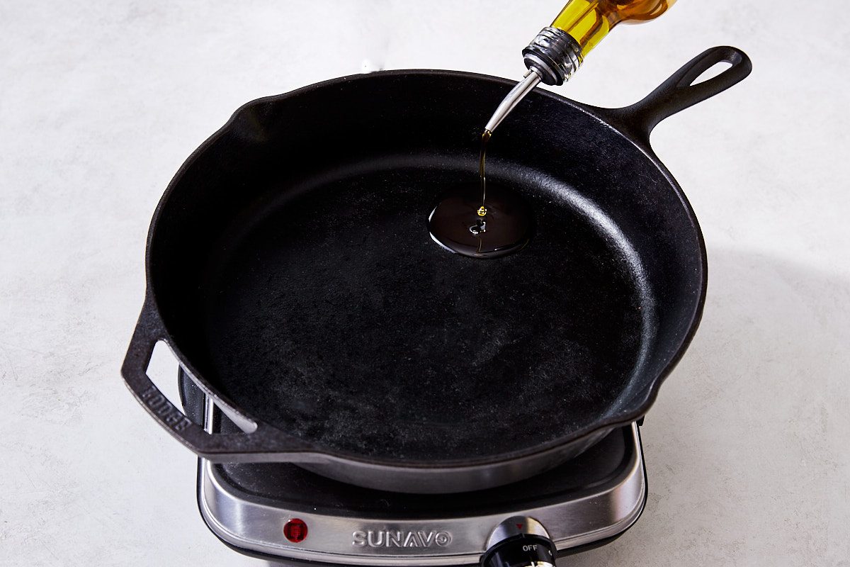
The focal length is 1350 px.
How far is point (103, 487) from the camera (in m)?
0.75
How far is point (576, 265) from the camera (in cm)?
75.7
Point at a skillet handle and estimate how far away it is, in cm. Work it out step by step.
Location: (187, 427)
Opposite edges: (127, 351), (302, 460)
Size in pixels = sqrt((302 - 127)^2 + (460 - 351)^2) = 206 px
True size ≈ 9.2 cm
Distance = focal length * true size / size in pixels = 1350 * 9.2 / 206 = 60.3 cm
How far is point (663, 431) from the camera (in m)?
0.77
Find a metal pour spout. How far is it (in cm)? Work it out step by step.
Location: (541, 68)
Opposite edges: (485, 129), (571, 37)
Size in pixels = sqrt((571 - 485)^2 + (129 - 37)^2) = 126 px
True size ≈ 6.6 cm
Distance = focal length * true size / size in pixels = 1350 * 6.6 / 126 = 70.7 cm
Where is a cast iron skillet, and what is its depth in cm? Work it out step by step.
Location: (411, 310)
Opposite edges: (139, 323), (700, 238)
Size in pixels = sqrt((700 - 139)^2 + (323 - 238)^2) = 567 px
True size ≈ 31.0 cm
Distance = focal length * true size / size in pixels = 1350 * 31.0 / 567 = 73.8 cm
